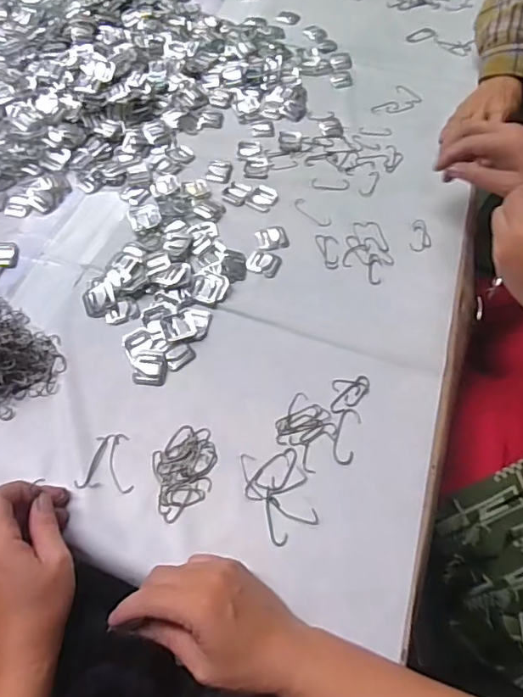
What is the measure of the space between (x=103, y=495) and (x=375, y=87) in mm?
664

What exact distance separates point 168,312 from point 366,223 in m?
0.262

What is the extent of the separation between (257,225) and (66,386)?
0.280 meters

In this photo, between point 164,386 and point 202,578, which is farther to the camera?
point 164,386

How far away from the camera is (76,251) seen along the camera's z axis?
0.575 meters

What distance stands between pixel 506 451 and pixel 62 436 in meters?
0.421

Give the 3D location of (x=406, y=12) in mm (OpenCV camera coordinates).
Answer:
(247, -575, 855)

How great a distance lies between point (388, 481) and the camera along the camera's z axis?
1.519ft

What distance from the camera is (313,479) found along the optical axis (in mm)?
462

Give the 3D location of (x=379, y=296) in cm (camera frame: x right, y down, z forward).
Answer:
(12.6, -5.7, 56.2)

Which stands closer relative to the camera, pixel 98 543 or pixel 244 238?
pixel 98 543

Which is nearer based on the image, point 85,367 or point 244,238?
point 85,367

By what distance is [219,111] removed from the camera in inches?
27.75

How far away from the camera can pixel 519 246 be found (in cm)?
39.1

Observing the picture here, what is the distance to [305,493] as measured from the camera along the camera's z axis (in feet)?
1.494

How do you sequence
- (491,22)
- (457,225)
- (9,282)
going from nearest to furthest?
(9,282) < (457,225) < (491,22)

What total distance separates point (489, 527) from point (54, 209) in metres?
0.579

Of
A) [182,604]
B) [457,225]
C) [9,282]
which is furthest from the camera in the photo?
[457,225]

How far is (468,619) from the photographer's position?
58.4 centimetres

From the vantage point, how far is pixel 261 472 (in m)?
0.463

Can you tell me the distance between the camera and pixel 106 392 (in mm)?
492

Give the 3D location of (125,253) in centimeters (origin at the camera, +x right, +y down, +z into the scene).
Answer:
(-15.2, -10.6, 56.1)

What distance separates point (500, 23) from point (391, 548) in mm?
702
